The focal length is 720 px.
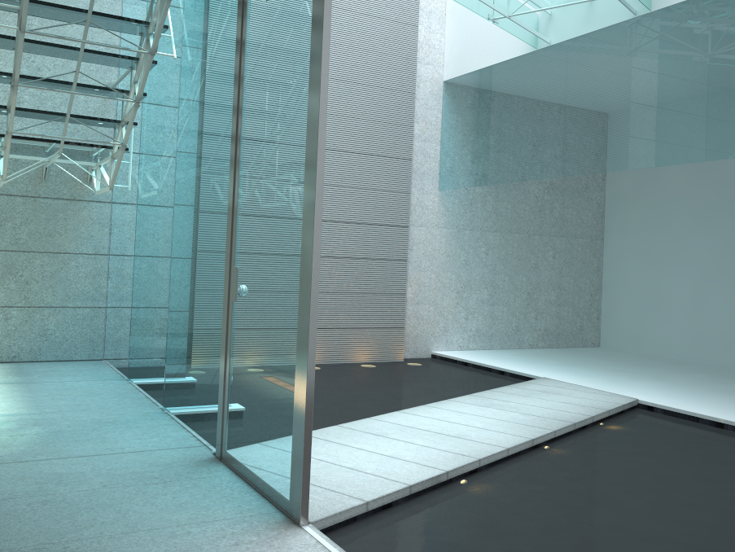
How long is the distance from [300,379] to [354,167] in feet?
13.8

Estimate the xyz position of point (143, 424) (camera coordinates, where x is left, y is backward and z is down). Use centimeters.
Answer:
(110, -357, 73)

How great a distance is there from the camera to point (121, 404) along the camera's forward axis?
158 inches

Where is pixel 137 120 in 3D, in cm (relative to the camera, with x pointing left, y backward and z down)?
(154, -477, -105)

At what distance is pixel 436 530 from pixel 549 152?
391cm

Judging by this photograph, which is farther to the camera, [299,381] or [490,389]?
[490,389]

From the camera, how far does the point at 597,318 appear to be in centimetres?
818

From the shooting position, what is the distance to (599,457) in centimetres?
360

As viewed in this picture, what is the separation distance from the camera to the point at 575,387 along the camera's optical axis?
5300mm

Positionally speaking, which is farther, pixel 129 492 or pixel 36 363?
pixel 36 363

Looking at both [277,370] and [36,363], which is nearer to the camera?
[277,370]

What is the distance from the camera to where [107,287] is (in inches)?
217

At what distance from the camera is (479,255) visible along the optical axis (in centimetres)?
732

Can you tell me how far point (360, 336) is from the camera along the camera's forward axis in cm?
646

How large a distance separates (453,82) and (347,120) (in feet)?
4.12

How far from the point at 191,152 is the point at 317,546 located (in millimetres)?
2151

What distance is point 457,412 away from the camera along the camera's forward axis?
4.23 meters

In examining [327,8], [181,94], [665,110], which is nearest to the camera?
[327,8]

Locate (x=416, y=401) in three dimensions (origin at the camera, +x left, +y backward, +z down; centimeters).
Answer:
(-32, -480, 83)

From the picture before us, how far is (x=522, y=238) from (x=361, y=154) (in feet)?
7.18

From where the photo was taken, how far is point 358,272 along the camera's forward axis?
6425mm

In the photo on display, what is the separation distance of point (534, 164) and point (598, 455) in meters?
2.88

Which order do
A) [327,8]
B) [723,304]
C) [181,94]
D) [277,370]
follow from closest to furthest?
1. [327,8]
2. [277,370]
3. [181,94]
4. [723,304]
